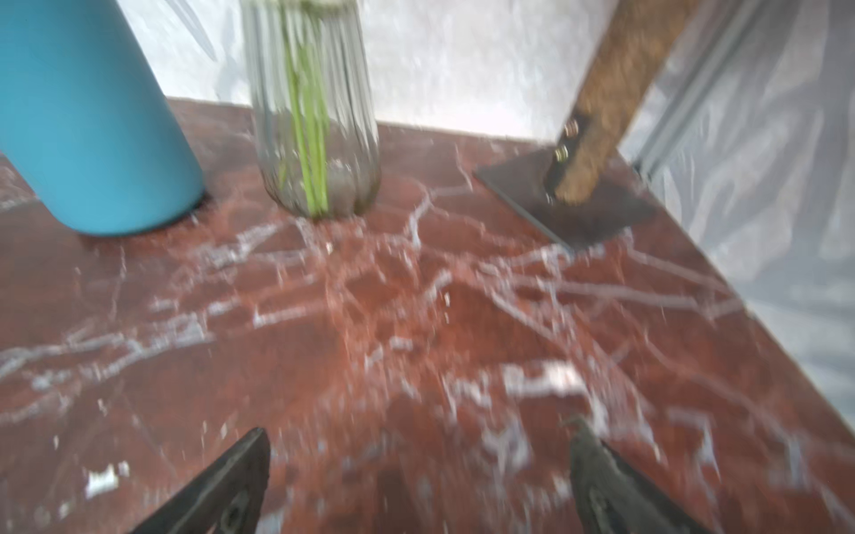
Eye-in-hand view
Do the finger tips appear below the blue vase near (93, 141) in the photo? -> yes
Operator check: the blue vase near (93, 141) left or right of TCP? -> left
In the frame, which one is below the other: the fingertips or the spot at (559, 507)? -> the spot at (559, 507)
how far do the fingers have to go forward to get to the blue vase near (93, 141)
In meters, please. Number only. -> 0.133
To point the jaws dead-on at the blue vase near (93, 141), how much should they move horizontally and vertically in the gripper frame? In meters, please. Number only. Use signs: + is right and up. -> -0.200, 0.071
